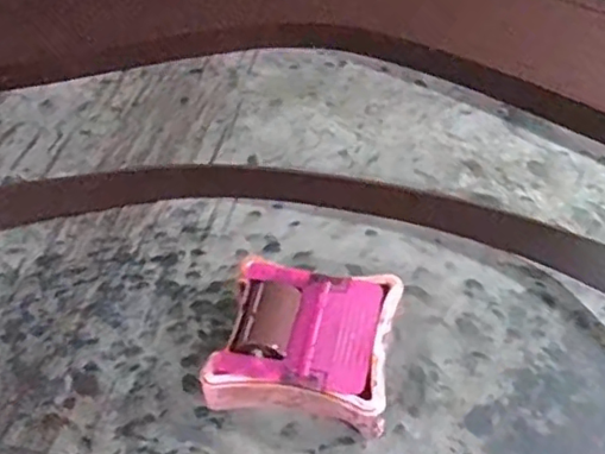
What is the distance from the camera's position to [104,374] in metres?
0.489

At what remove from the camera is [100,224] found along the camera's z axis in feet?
1.884

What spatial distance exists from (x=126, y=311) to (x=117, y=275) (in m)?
0.036

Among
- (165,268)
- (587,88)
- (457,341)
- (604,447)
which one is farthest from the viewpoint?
(587,88)

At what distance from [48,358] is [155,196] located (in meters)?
0.156

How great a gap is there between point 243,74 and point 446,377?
0.365 m

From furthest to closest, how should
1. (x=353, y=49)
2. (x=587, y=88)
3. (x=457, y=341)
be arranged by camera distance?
(x=353, y=49)
(x=587, y=88)
(x=457, y=341)

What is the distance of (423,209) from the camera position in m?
0.549

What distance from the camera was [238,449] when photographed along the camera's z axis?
0.447 metres

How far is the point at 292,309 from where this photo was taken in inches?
18.48

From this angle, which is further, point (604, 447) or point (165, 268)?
point (165, 268)

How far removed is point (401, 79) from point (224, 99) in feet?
0.569

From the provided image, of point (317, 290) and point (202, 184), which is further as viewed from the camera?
point (202, 184)

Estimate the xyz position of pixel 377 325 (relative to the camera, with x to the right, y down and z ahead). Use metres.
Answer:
(0.050, 0.065, 0.459)

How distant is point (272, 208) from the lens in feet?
1.878

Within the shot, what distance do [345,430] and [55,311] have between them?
0.233m

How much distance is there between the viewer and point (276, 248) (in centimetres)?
54.5

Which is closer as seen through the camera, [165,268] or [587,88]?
[165,268]

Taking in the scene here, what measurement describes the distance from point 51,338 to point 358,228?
0.798 feet

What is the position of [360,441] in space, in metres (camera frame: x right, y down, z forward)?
(0.038, 0.137, 0.444)

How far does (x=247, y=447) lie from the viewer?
448 millimetres

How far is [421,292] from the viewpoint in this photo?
0.509m

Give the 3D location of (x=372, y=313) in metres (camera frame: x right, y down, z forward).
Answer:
(0.048, 0.058, 0.464)
